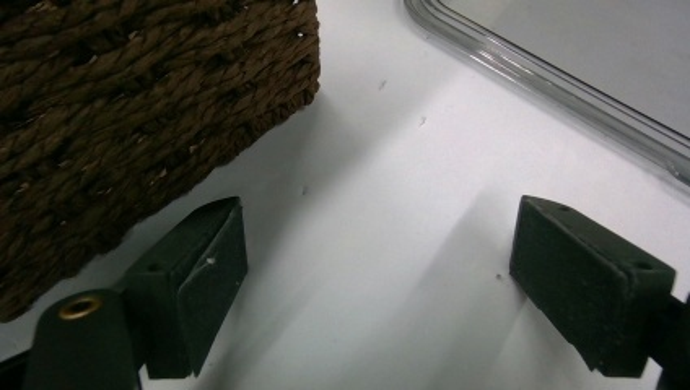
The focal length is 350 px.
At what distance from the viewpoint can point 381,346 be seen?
3.56 inches

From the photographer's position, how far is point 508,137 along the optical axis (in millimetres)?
122

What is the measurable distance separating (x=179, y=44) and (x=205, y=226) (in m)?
0.042

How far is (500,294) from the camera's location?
0.317 ft

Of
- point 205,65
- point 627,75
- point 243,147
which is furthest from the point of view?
point 627,75

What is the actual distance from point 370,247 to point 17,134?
0.274 ft

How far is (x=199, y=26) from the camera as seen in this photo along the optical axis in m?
0.080

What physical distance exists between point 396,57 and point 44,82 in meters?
0.113

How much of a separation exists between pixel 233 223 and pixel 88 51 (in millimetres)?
44

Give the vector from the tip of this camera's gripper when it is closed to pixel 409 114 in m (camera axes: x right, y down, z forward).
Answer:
(0.013, -0.037, 0.014)

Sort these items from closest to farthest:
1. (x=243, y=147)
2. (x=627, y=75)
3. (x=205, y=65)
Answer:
(x=205, y=65)
(x=243, y=147)
(x=627, y=75)

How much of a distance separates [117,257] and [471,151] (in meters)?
0.114

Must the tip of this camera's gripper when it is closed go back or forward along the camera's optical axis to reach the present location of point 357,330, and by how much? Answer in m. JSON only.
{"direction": "back", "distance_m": 0.021}

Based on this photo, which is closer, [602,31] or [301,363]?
[301,363]

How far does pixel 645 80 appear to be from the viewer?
0.442ft

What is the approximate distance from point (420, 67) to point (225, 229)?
10.1 cm

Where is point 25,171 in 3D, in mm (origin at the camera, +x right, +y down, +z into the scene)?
(-66, -5, 72)

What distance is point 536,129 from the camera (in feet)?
0.407

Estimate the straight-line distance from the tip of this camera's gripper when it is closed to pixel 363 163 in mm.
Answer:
19

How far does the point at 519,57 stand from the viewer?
14.0 cm

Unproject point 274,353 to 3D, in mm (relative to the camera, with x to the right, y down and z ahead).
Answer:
(-18, 40, 89)

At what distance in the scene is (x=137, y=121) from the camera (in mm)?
83

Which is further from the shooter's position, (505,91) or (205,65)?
(505,91)

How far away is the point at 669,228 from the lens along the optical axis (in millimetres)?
106

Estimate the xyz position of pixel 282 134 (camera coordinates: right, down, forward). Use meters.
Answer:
(-0.022, -0.021, 0.122)

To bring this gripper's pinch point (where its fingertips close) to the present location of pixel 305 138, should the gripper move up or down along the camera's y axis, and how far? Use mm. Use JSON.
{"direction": "up", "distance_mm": 27}
